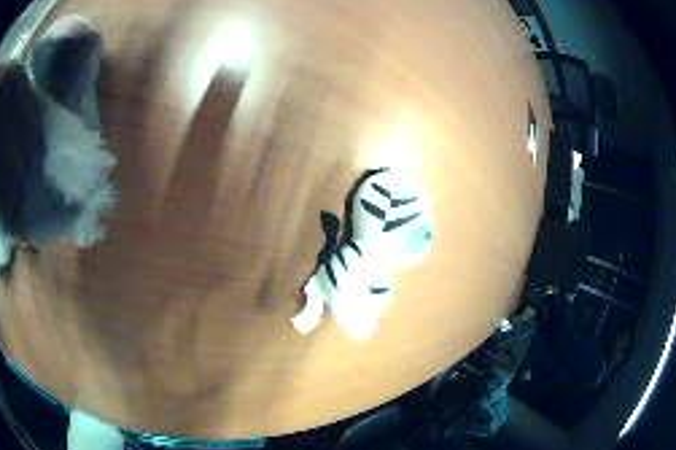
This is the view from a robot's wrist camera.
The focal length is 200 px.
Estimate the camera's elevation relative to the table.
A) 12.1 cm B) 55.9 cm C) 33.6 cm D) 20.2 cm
A) 12.1 cm
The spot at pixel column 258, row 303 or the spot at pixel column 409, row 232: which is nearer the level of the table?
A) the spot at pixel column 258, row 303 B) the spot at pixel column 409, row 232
A) the spot at pixel column 258, row 303
